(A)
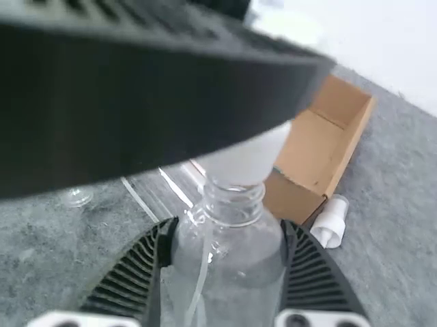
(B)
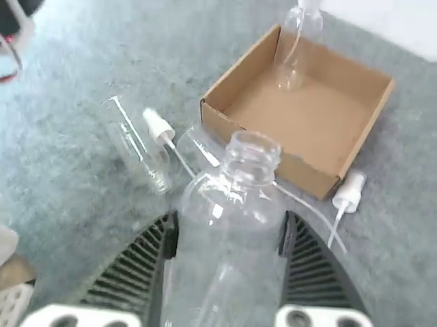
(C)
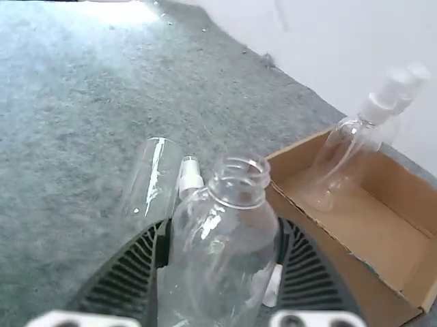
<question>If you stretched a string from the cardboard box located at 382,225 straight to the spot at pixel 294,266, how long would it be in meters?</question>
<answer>0.279</answer>
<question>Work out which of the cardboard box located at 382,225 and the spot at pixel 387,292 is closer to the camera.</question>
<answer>spot at pixel 387,292</answer>
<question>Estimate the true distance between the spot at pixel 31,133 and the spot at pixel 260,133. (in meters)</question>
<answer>0.243</answer>
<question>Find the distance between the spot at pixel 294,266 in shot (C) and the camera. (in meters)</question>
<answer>0.098</answer>
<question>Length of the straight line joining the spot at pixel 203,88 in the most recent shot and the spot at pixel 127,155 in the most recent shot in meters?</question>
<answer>0.180</answer>
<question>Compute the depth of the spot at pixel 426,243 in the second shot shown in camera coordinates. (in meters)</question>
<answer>0.301</answer>
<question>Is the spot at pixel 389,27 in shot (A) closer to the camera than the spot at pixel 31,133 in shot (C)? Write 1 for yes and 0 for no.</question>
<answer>0</answer>
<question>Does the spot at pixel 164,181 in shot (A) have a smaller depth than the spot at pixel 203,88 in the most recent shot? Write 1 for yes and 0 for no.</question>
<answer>1</answer>
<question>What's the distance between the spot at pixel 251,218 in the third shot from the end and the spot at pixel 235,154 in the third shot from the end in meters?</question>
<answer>0.031</answer>
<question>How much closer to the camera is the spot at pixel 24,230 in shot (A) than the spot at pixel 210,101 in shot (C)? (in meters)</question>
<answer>0.207</answer>
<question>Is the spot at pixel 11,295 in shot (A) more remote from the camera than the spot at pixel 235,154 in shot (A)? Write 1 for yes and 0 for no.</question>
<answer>1</answer>
